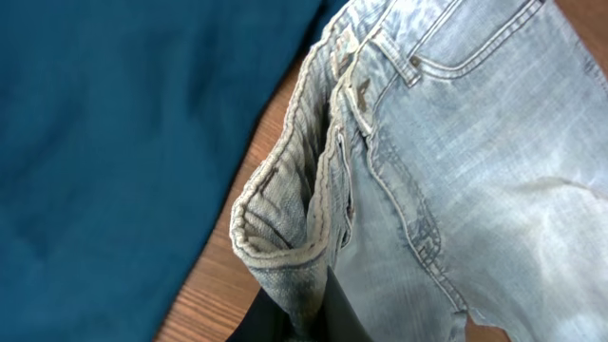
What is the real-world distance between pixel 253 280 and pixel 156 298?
0.081 meters

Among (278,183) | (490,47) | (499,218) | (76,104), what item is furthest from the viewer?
(499,218)

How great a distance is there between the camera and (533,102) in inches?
10.54

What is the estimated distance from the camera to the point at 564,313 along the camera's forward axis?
0.312 m

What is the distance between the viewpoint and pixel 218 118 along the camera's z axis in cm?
22.5

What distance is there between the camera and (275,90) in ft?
0.798

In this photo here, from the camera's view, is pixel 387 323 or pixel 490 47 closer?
pixel 490 47

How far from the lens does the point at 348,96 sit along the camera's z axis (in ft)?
0.760

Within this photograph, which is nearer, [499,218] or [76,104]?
[76,104]

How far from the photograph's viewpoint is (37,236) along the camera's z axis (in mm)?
231

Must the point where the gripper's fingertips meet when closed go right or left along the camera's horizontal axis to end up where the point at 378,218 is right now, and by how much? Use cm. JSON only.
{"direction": "right", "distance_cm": 6.6}

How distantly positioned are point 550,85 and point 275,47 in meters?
0.241

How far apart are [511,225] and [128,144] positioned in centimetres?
33.7

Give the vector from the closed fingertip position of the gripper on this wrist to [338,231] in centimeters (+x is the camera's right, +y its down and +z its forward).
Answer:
(2.9, 1.6, 16.2)

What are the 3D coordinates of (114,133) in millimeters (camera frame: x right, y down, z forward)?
(-134, -27, 216)

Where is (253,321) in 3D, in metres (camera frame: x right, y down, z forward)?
(-0.010, 0.030, 0.062)

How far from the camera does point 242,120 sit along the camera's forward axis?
0.760ft

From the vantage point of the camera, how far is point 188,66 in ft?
0.666

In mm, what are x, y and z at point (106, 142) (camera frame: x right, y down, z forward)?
(-141, -21, 218)

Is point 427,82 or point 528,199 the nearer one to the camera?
point 427,82

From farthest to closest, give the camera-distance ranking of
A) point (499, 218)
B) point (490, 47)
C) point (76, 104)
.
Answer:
1. point (499, 218)
2. point (490, 47)
3. point (76, 104)

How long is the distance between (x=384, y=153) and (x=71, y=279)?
27.4cm

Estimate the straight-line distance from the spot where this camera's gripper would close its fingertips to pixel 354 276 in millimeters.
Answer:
194

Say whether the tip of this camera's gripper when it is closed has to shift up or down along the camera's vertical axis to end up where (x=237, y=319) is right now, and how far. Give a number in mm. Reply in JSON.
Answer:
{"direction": "down", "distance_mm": 99}

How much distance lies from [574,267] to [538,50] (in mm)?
214

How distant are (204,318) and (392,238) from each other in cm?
18.2

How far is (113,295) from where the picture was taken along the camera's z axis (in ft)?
0.821
